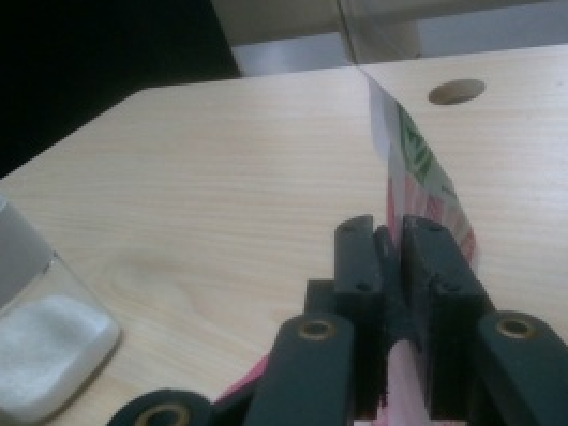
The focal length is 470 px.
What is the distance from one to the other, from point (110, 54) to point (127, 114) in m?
0.573

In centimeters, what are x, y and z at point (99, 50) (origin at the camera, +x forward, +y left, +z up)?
(114.7, 42.1, 37.7)

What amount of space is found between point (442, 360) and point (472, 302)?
0.036 ft

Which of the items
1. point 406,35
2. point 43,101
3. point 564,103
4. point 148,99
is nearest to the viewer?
point 564,103

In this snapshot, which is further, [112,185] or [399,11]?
[399,11]

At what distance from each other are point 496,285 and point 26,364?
0.785 feet

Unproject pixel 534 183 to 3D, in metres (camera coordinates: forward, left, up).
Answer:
(0.268, -0.153, 0.018)

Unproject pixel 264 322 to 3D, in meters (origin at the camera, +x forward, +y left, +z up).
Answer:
(0.260, 0.010, -0.060)

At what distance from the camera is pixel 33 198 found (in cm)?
54.7

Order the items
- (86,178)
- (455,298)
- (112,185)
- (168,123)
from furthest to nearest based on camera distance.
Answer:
(168,123), (86,178), (112,185), (455,298)

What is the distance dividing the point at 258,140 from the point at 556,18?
1789 mm

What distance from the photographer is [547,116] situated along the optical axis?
12.50 inches

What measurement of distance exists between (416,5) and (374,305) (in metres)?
1.707

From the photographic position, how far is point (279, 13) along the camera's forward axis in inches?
73.06

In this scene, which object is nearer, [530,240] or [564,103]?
[530,240]

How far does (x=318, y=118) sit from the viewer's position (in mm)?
449

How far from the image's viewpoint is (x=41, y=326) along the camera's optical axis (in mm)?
253

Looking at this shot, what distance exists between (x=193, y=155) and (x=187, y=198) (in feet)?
0.276

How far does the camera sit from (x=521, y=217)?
249 millimetres

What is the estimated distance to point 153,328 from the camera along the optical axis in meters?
0.291

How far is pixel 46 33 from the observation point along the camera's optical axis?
3.431 ft

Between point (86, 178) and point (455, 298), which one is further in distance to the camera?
point (86, 178)

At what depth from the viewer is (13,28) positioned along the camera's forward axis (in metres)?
0.991
